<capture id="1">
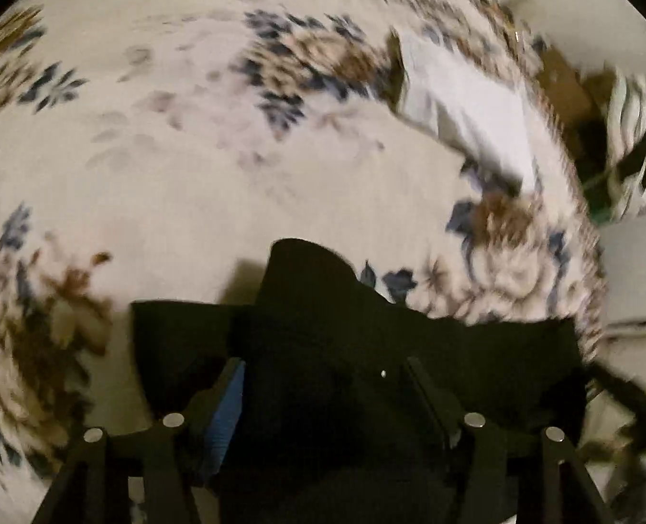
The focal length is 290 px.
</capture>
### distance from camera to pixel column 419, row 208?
That's 9.6 inches.

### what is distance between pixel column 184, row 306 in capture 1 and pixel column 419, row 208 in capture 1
Roughly 7.9 inches.

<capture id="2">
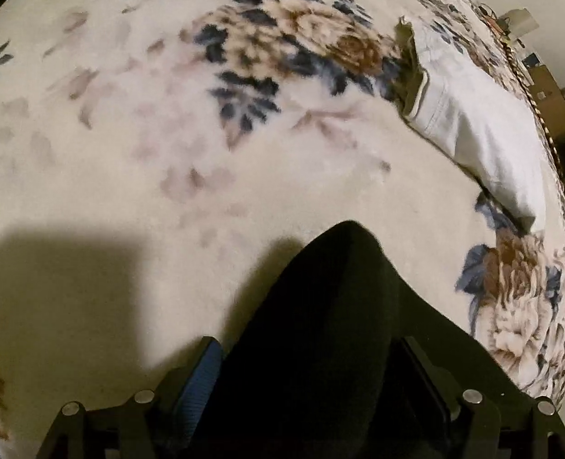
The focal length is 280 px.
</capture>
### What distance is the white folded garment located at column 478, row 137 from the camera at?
I'd say 6.9 inches.

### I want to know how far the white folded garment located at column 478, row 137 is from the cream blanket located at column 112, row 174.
Close to 9.5 inches.

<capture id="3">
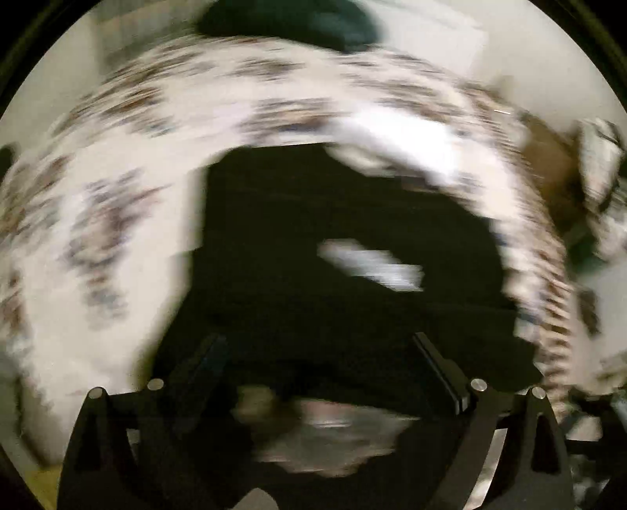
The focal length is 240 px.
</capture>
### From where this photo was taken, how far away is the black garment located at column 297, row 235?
Approximately 10.6 inches.

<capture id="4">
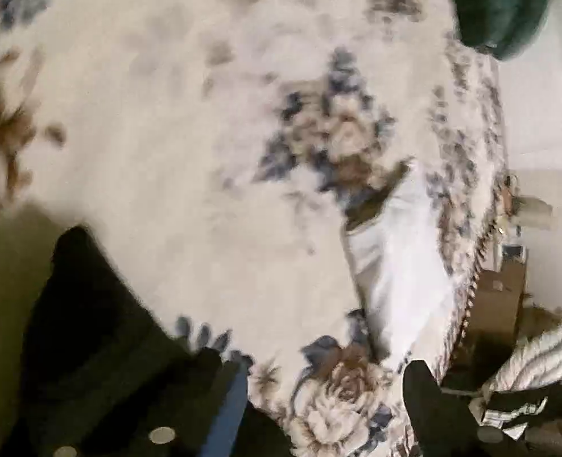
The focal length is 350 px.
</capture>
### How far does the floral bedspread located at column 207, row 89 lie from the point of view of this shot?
Roughly 8.9 inches from the viewpoint.

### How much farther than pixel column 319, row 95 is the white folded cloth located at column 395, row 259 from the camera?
The white folded cloth located at column 395, row 259 sits 2.4 inches further back.

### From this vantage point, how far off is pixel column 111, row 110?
7.0 inches.

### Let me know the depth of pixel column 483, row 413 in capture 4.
About 50.7 inches.

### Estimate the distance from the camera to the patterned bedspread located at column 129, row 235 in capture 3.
Approximately 10.2 inches.

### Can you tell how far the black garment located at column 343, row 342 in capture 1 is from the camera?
The black garment located at column 343, row 342 in capture 1 sits about 5.9 inches away.

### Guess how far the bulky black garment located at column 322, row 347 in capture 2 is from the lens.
3.7 inches from the camera.

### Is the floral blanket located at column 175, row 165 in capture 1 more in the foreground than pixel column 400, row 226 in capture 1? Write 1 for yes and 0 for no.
1

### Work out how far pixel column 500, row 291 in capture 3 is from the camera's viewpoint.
10.7 inches.

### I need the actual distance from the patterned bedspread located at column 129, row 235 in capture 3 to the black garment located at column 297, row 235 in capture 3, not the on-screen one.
About 9.3 inches apart.

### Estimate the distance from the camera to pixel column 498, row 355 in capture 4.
Estimated at 61.4 inches.

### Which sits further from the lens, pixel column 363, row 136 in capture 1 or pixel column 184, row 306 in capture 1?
That would be pixel column 363, row 136 in capture 1.

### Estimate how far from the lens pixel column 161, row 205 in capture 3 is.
11.2 inches.

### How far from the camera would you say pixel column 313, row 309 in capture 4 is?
That's 12.9 inches.

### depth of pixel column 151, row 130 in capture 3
13.1 inches or so.

